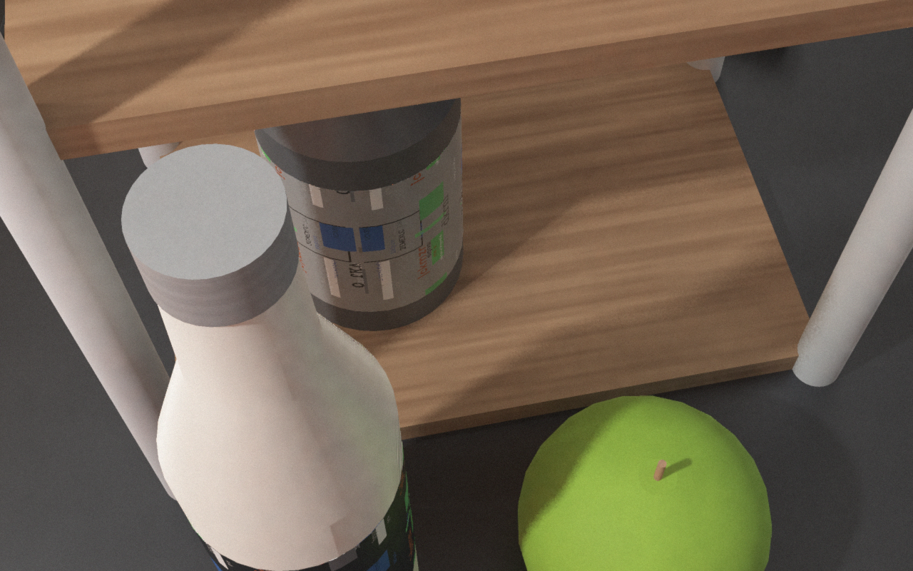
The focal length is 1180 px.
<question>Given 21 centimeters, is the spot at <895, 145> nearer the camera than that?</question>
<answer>no</answer>
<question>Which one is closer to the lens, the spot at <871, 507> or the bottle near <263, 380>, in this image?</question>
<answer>bottle near <263, 380></answer>
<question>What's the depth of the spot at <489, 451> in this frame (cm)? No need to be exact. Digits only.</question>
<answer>44</answer>
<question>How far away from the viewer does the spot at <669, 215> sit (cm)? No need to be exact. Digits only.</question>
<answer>48</answer>
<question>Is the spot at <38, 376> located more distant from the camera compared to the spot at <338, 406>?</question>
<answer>yes</answer>
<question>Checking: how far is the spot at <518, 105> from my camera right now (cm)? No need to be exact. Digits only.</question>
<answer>51</answer>
